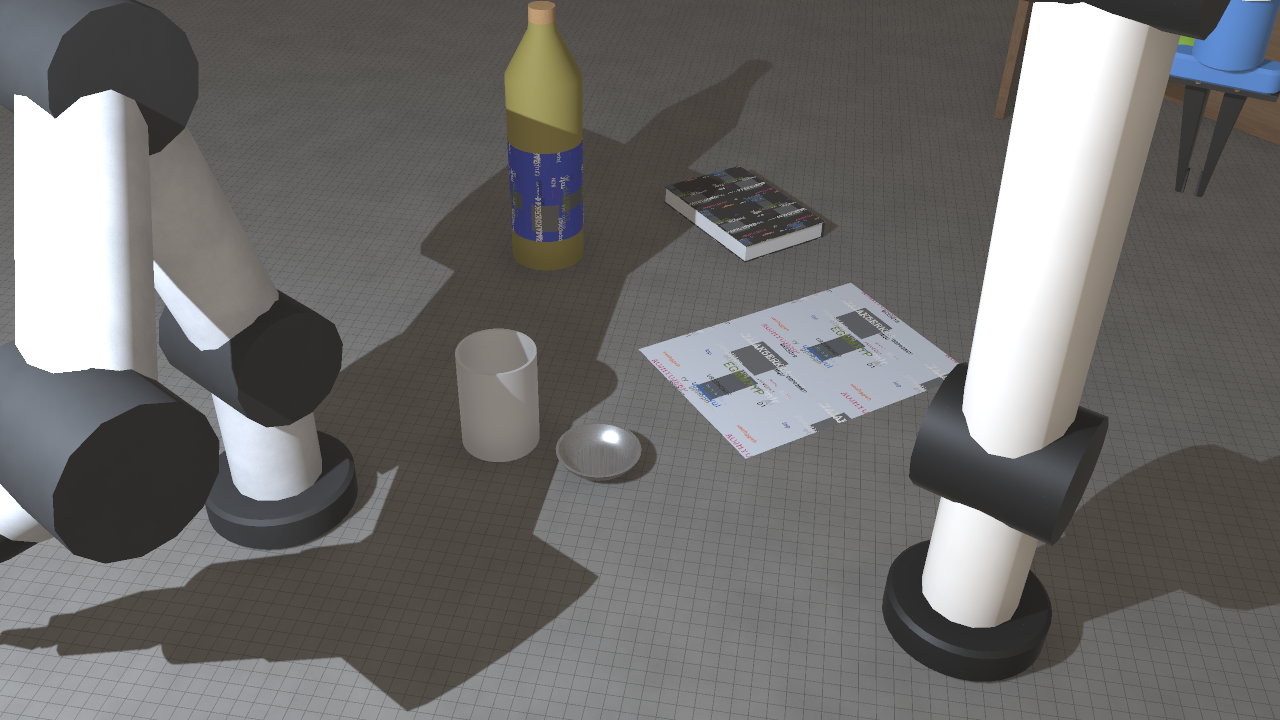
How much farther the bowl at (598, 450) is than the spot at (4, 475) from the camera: 19 inches.
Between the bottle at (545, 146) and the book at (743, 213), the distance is 12 inches.
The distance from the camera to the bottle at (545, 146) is 52 inches.
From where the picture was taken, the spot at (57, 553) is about 40 inches away.
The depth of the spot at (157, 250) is 33 inches.
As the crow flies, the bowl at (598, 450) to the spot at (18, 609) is 20 inches.
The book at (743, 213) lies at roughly 58 inches from the camera.
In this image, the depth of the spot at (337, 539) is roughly 40 inches.
